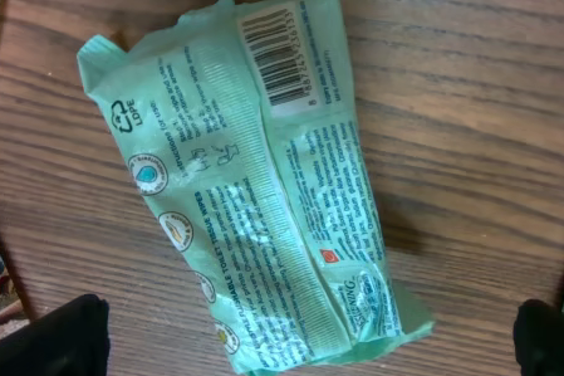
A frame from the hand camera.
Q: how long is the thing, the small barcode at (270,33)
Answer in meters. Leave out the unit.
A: 0.024
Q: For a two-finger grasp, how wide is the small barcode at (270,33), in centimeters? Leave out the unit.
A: 1.4
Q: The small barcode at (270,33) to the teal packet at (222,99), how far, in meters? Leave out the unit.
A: 0.022
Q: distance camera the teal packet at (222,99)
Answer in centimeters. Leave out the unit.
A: 10.9
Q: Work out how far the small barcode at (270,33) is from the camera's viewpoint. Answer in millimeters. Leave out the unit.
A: 107
